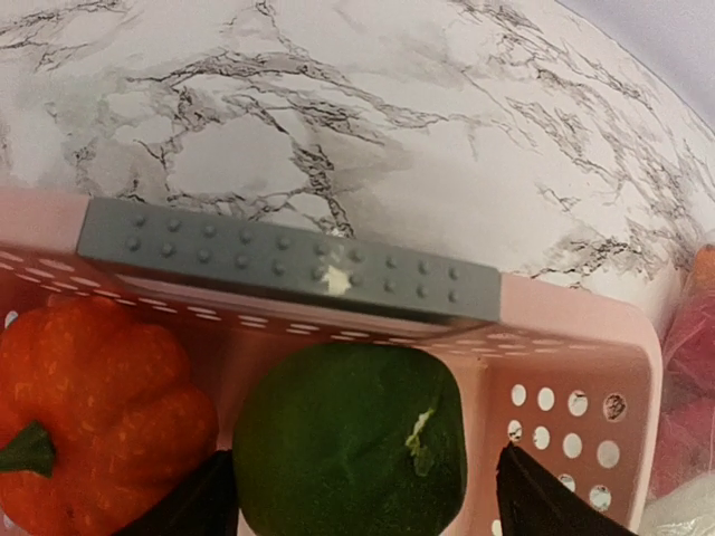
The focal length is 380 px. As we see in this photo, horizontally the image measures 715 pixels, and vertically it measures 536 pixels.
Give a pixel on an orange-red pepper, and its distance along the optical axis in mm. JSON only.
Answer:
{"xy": [102, 407], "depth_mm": 71}

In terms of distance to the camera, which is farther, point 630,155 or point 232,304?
point 630,155

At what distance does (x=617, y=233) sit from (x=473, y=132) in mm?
119

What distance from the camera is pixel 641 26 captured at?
0.26 m

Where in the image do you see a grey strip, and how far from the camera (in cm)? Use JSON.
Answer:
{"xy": [280, 262], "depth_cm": 6.1}

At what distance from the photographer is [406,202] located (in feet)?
0.54

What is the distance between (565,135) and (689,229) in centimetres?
16.8

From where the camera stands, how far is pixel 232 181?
145mm

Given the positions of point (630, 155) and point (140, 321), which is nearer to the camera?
point (140, 321)

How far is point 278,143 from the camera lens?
153 mm

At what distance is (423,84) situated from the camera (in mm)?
180

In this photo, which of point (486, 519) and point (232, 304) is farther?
point (486, 519)

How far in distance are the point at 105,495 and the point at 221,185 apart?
119mm

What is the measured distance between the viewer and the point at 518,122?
195 millimetres

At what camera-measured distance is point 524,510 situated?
2.90 inches

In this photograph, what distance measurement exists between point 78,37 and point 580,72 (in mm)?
333

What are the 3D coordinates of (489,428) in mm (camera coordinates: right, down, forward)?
(54, 65, 147)

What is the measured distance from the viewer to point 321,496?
0.08 m

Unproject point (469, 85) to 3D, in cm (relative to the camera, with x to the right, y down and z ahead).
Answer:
(6.0, -10.8, 19.0)
